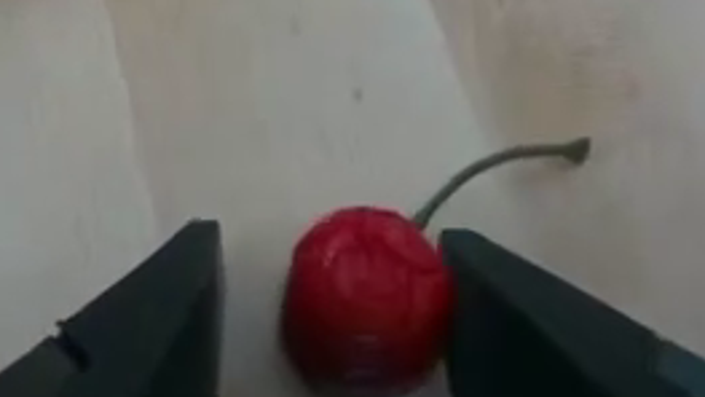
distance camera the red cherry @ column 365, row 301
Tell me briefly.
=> Along the camera's viewing axis, the red cherry @ column 365, row 301 is 3.8 in out.
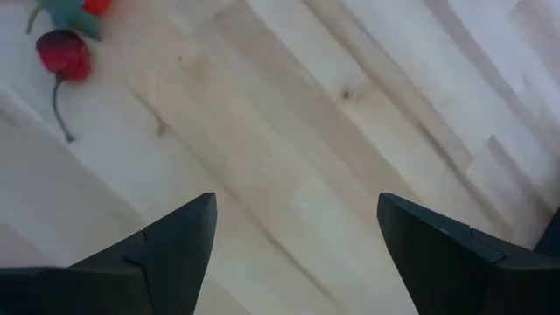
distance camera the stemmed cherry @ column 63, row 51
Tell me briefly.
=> Along the camera's viewing axis, the stemmed cherry @ column 63, row 51 is 5.4 in out.
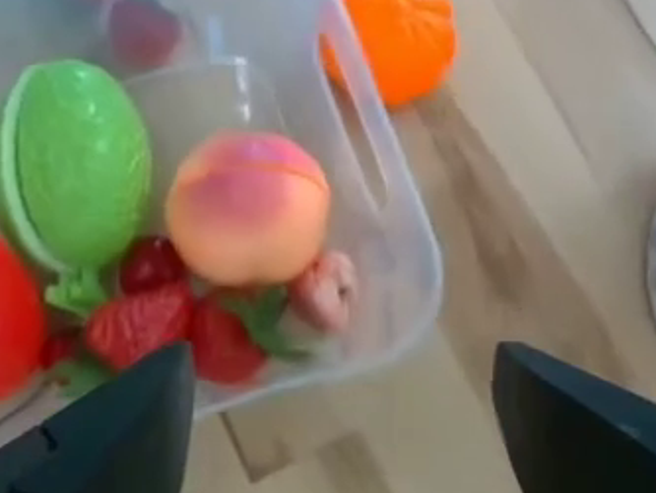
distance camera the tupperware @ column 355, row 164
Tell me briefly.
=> Along the camera's viewing axis, the tupperware @ column 355, row 164 is 9.9 in out.
